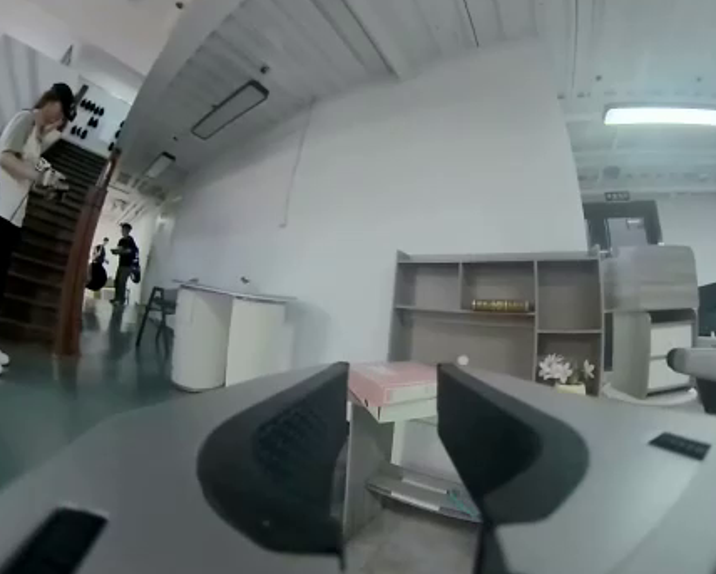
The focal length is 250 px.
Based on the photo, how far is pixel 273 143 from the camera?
7.501 ft

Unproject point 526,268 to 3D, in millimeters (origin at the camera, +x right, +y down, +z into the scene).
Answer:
(731, -62, 957)

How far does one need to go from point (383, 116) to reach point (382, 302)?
130.6 cm

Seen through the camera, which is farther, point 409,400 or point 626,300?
point 626,300

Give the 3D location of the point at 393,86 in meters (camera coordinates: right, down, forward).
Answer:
(0.236, -1.515, 1.530)

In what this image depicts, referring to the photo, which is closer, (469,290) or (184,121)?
(469,290)

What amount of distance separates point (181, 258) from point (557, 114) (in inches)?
162.34

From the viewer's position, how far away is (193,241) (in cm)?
296.0

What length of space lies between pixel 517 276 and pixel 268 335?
126.0 cm

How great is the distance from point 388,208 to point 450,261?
1.843 feet

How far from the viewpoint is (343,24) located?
1.208 metres

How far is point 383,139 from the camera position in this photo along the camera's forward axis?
1498mm

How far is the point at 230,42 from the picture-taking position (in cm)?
137.3

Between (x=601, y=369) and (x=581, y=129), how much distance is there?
237.8 centimetres

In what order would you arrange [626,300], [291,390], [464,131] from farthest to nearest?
[464,131]
[626,300]
[291,390]

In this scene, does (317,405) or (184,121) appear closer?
(317,405)

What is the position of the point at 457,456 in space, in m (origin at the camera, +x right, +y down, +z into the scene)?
(0.040, 0.075, 0.097)

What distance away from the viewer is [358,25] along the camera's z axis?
1.209 metres

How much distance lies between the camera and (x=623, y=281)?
2.892 ft

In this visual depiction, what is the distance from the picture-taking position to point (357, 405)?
900mm

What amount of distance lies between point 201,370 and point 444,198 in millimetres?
1917

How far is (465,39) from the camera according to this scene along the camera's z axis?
3.756ft

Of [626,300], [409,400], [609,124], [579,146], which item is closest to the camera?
[409,400]
